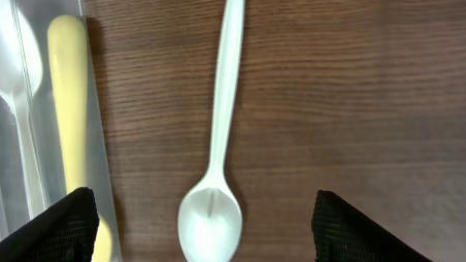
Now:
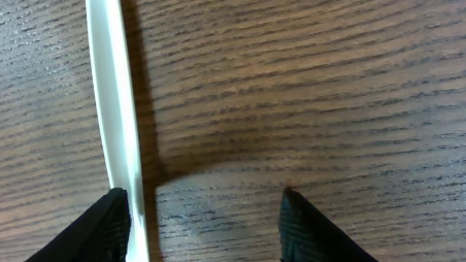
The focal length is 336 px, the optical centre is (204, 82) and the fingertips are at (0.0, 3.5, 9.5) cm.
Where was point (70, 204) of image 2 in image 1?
[180, 121]
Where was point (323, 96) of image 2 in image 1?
[334, 76]
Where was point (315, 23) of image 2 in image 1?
[336, 39]
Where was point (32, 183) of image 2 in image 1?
[158, 105]
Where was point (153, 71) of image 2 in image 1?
[249, 50]
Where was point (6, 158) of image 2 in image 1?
[146, 88]
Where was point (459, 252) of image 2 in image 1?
[392, 169]
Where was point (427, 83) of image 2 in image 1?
[385, 76]
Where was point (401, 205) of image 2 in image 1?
[366, 140]
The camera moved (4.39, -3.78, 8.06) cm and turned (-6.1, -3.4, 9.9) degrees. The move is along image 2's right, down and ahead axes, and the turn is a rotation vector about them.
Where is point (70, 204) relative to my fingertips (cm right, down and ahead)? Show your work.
Match in image 1: (180, 121)
Lens distortion: small
With the camera's turn undone = (180, 121) rotated by (6.1, 3.4, -9.9) degrees = (204, 87)
Shift in x = 204 - 70 = 134 px
Pixels from centre = 204 - 204 = 0 px
Depth = (focal length × move right - pixels from centre × move ahead) / shift = (336 × 4.39 - 0 × 8.06) / 134 = (1475.04 - 0) / 134 = 1475.04 / 134 = 11.0 cm
Right of the camera = (x - centre x) × depth / focal length = (70 - 204) × 11.0 / 336 = -4.4 cm
Down from the camera = (y - centre y) × depth / focal length = (204 - 82) × 11.0 / 336 = 4.0 cm
Offset = (right, down, depth) - fingertips = (-4.4, 4.0, 11.0) - (0.0, 3.5, 9.5) = (-4.4, 0.5, 1.5) cm
Would closing now pinch that exact spot? maybe
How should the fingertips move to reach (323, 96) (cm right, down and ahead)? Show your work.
Match in image 1: (334, 76)
Lens distortion: small
With the camera's turn undone = (334, 76) rotated by (6.1, 3.4, -9.9) degrees = (353, 15)
Shift in y = 15 - 96 = -81 px
Pixels from centre = 15 - 82 = -67 px
Depth = (focal length × move down - pixels from centre × move ahead) / shift = (336 × (-3.78) - (-67) × 8.06) / (-81) = (-1270.08 - (-540.02)) / (-81) = -730.06 / (-81) = 9.0 cm
Right of the camera = (x - centre x) × depth / focal length = (323 - 204) × 9.0 / 336 = 3.2 cm
Down from the camera = (y - centre y) × depth / focal length = (96 - 82) × 9.0 / 336 = 0.4 cm
Offset = (right, down, depth) - fingertips = (3.2, 0.4, 9.0) - (0.0, 3.5, 9.5) = (3.2, -3.1, -0.5) cm
Would closing now pinch that exact spot? no
